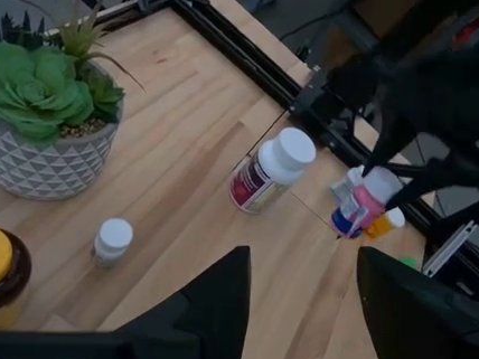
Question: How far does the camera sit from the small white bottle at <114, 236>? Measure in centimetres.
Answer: ~38.2 centimetres.

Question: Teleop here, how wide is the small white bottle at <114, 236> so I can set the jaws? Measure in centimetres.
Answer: ~3.1 centimetres.

